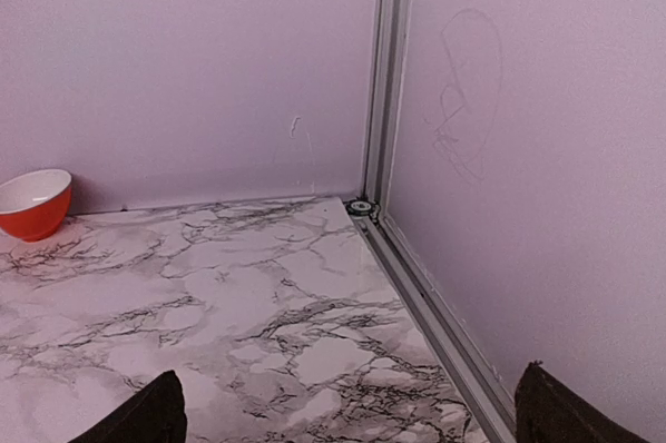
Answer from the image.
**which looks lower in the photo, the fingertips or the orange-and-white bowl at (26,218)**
the fingertips

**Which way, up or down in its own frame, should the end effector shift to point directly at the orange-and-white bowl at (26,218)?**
down

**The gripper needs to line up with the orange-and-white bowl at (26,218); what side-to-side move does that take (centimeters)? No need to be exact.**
left 34 cm

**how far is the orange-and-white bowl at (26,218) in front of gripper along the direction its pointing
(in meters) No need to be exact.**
0.21 m

